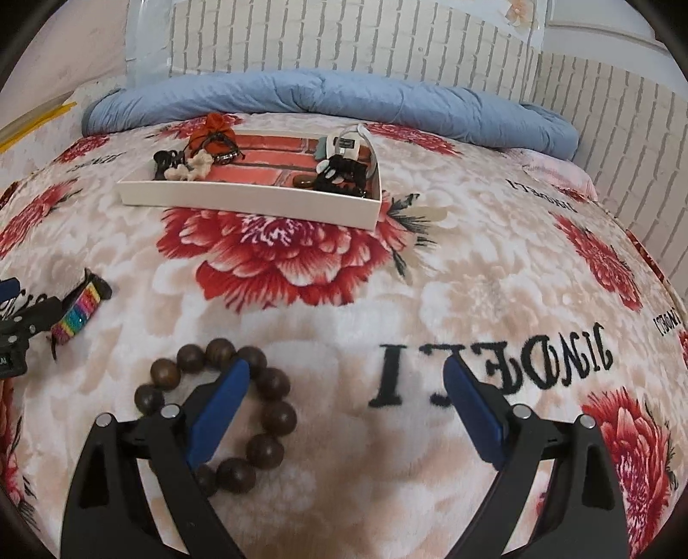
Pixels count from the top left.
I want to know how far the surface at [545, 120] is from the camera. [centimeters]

Approximately 63.4 cm.

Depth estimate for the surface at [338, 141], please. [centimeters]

Close to 36.6 cm.

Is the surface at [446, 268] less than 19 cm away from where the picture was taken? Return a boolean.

False

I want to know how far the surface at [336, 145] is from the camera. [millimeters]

About 365 mm.

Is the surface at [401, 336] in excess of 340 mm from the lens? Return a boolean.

False

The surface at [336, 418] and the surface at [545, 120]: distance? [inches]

About 44.6 in apart.

